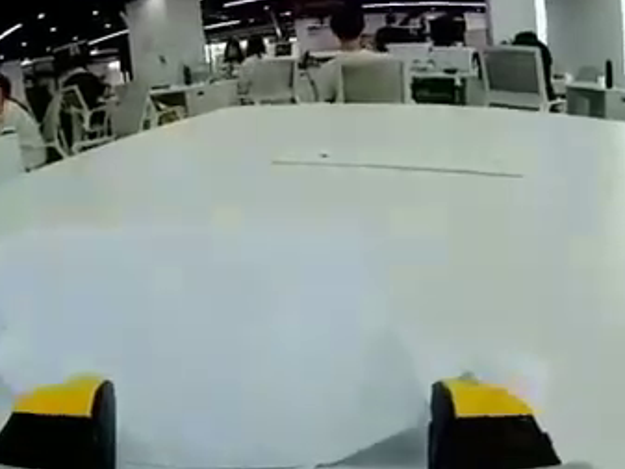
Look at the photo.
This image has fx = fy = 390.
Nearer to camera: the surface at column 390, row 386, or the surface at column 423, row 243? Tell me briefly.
Closer: the surface at column 390, row 386

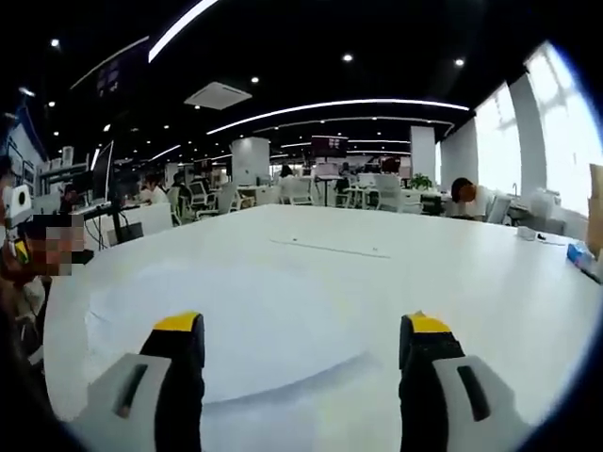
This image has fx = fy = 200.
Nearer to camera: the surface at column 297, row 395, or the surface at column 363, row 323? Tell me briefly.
Closer: the surface at column 297, row 395

